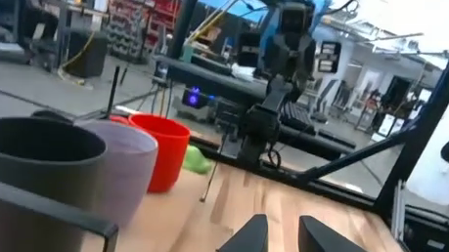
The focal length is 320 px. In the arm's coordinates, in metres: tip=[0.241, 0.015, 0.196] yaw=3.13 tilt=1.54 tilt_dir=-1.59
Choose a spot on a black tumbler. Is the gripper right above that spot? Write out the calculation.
Black tumbler: pixel (44, 147)
Spot straight below the gripper: below the image
Gap right in the image ≈ -0.153 m
Gap up in the image ≈ 0.127 m
Image right, in the arm's axes = (cos(yaw), sin(yaw)) = (cos(3.13), sin(3.13)) = (-1.000, 0.012)
Image up, in the arm's axes = (-sin(yaw), cos(yaw)) = (-0.012, -1.000)
Move = gap right * image right + gap up * image up = -0.153 * (-1.000, 0.012) + 0.127 * (-0.012, -1.000) = (0.151, -0.129) m
Target = tip + move = (0.241, 0.015) + (0.151, -0.129) = (0.392, -0.114) m
Distance to move = sqrt(0.151^2 + (-0.129)^2) = 0.199 m
Lined up (within 0.02 m)? 0.199 >= 0.02, so no
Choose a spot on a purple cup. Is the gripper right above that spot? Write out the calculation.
Purple cup: pixel (133, 176)
Spot straight below the gripper: below the image
Gap right in the image ≈ -0.106 m
Gap up in the image ≈ 0.201 m
Image right, in the arm's axes = (cos(yaw), sin(yaw)) = (cos(3.13), sin(3.13)) = (-1.000, 0.012)
Image up, in the arm's axes = (-sin(yaw), cos(yaw)) = (-0.012, -1.000)
Move = gap right * image right + gap up * image up = -0.106 * (-1.000, 0.012) + 0.201 * (-0.012, -1.000) = (0.104, -0.202) m
Target = tip + move = (0.241, 0.015) + (0.104, -0.202) = (0.345, -0.187) m
Distance to move = sqrt(0.104^2 + (-0.202)^2) = 0.227 m
Lined up (within 0.02 m)? 0.227 >= 0.02, so no
